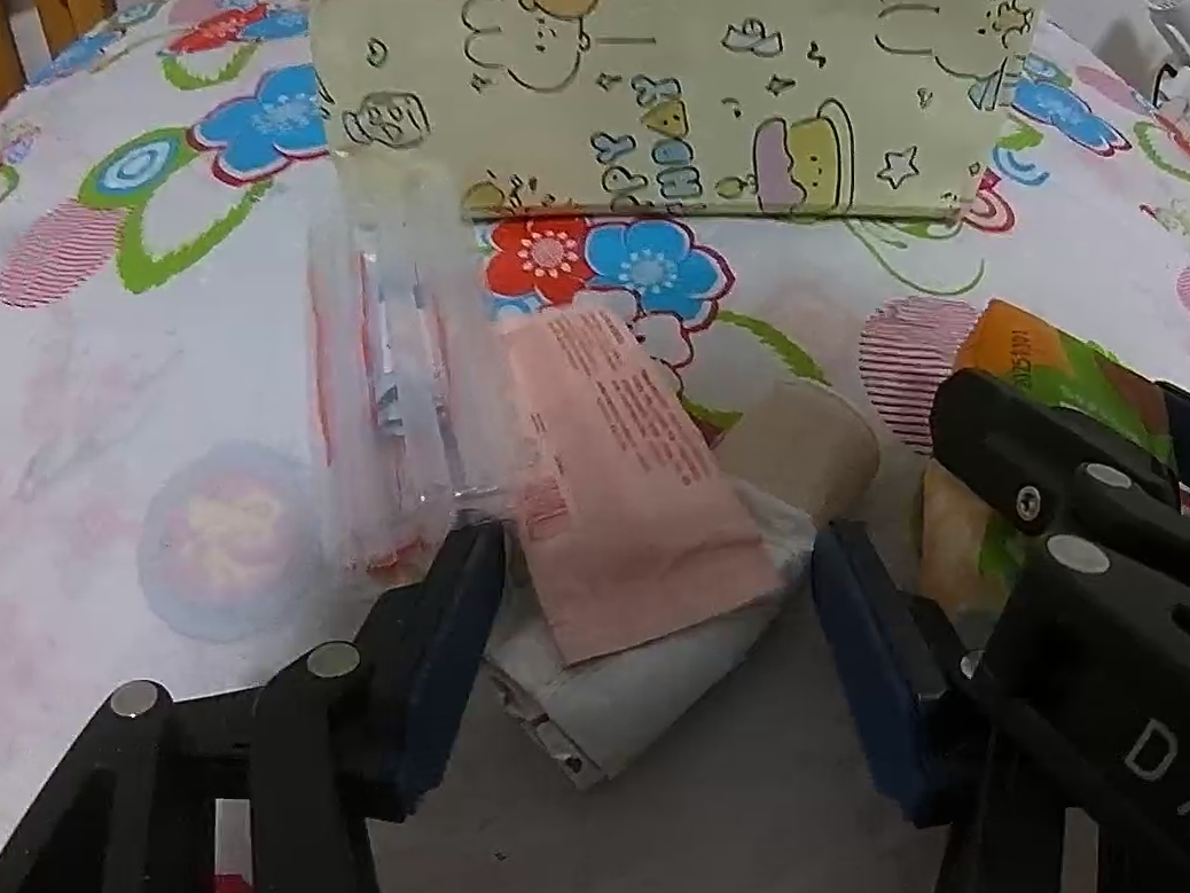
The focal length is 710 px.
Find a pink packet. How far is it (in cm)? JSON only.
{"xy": [642, 543], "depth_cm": 11.0}
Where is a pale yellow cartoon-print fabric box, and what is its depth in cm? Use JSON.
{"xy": [585, 16], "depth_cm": 14.9}
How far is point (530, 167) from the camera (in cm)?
18.0
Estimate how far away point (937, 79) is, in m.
0.174
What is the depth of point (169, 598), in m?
0.111
